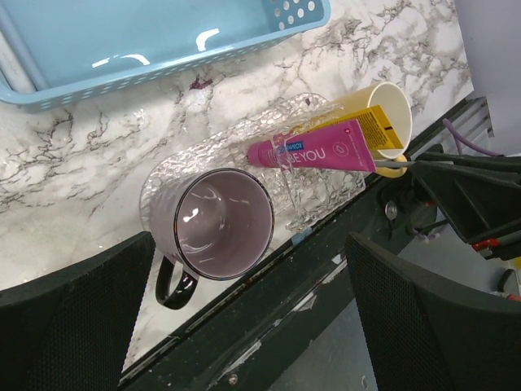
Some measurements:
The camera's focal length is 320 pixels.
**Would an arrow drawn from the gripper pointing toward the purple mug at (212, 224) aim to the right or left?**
Left

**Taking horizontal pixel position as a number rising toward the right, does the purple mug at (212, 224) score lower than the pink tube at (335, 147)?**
Yes

